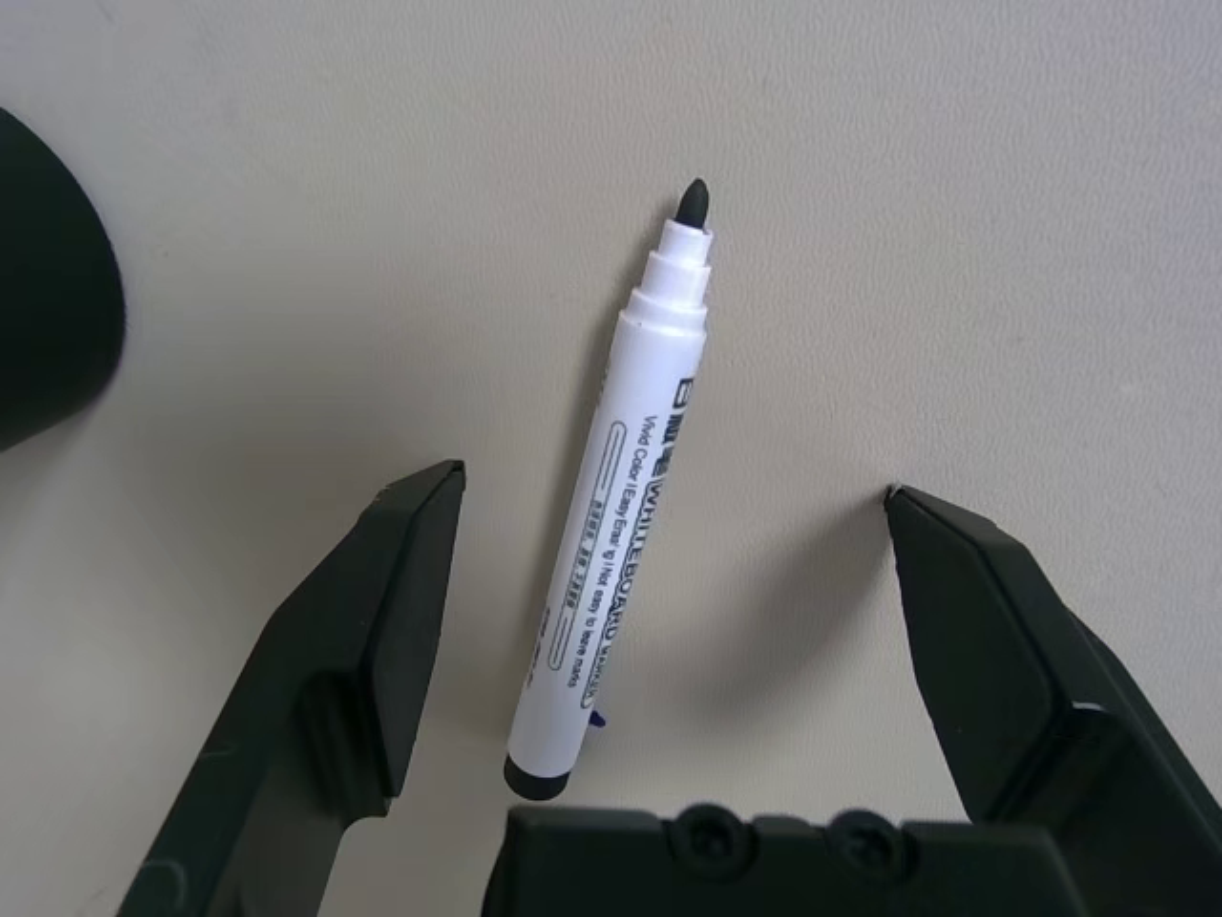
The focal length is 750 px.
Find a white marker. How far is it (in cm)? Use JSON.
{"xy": [617, 526], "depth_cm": 12.3}
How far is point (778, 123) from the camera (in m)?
0.11
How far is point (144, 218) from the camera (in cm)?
12.5
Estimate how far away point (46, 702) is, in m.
0.17
